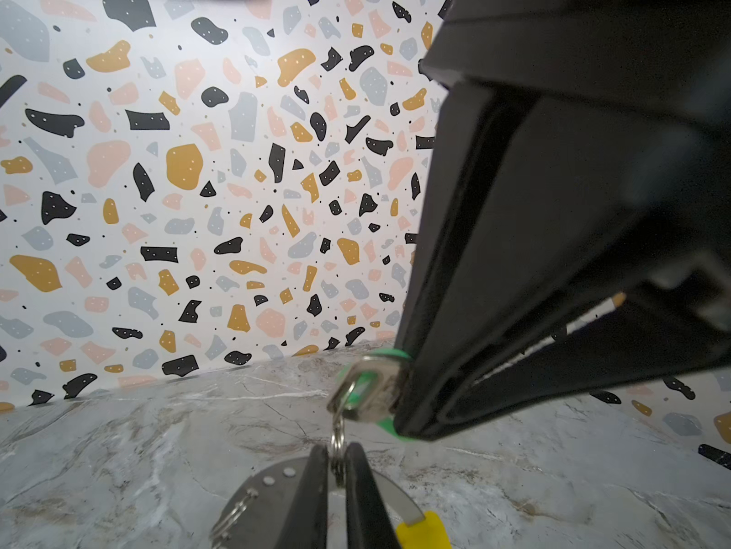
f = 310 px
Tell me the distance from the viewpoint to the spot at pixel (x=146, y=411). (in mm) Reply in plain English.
Roughly 410 millimetres.
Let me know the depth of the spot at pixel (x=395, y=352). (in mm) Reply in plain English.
The camera is 78 millimetres from the spot at pixel (x=395, y=352).
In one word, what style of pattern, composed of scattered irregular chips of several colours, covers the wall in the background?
Terrazzo
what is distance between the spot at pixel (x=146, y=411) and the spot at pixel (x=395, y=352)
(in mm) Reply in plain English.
I'd say 498 millimetres.
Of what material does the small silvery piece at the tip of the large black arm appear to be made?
Shiny metal
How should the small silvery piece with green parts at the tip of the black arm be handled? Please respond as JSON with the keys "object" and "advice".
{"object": "small silvery piece with green parts", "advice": "Grip it gently and move it slowly, so that its thin parts are not bent."}
